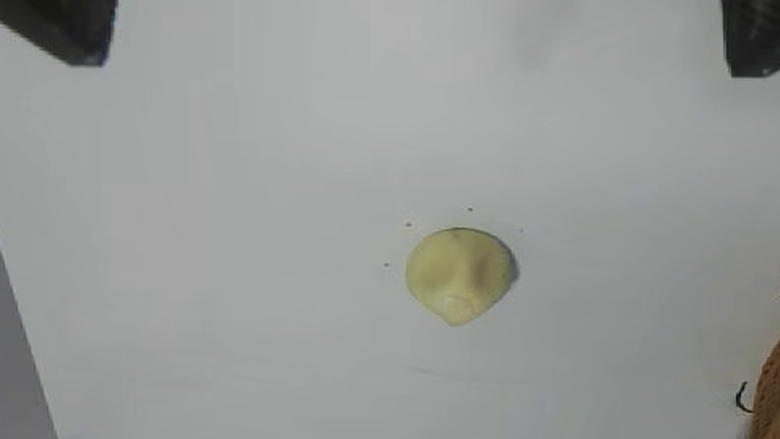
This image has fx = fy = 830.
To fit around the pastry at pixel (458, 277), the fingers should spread 57 millimetres.
